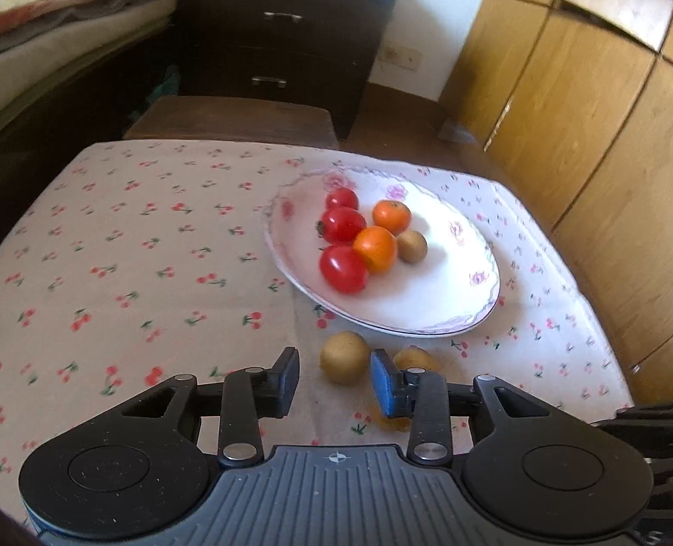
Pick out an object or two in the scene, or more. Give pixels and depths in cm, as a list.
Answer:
- brown fruit [345, 357]: 17.0 cm
- dark wooden stool [229, 119]: 38.0 cm
- dark drawer chest [272, 55]: 71.6 cm

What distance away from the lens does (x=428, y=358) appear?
0.18 m

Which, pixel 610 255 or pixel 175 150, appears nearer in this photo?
pixel 175 150

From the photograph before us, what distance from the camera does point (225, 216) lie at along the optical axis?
0.843ft

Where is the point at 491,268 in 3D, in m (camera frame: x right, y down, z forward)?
(0.124, -0.004, 0.239)

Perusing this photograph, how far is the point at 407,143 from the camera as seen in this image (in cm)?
110.6

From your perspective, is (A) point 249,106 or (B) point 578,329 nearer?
(B) point 578,329

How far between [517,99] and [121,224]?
3.537 feet

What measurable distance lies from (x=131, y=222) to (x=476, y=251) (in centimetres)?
28.8

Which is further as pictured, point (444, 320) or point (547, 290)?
point (547, 290)

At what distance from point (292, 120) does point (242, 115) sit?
7.1 centimetres

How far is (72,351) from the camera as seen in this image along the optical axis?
13.9 cm

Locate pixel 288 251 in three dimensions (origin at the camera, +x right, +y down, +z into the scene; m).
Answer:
(-0.033, -0.014, 0.218)

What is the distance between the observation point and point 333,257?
20.8 cm

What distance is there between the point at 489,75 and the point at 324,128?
0.91m

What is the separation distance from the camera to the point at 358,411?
0.17 metres

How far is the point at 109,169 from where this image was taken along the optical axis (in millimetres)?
261

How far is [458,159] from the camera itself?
114.1 cm
